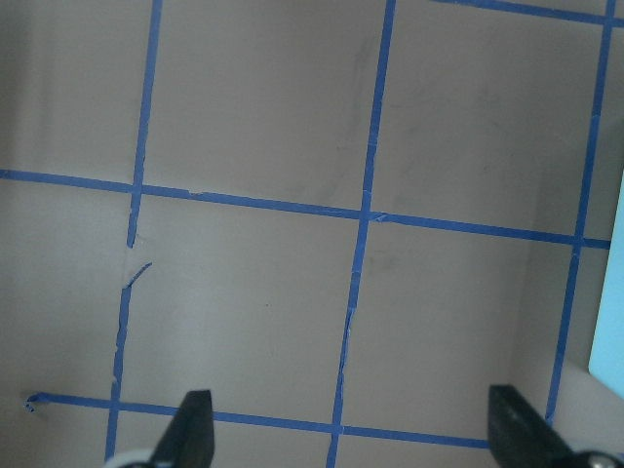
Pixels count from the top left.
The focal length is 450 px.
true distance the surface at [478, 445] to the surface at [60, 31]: 63.6 cm.
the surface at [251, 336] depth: 49.6 cm.
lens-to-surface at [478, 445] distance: 50.8 cm.
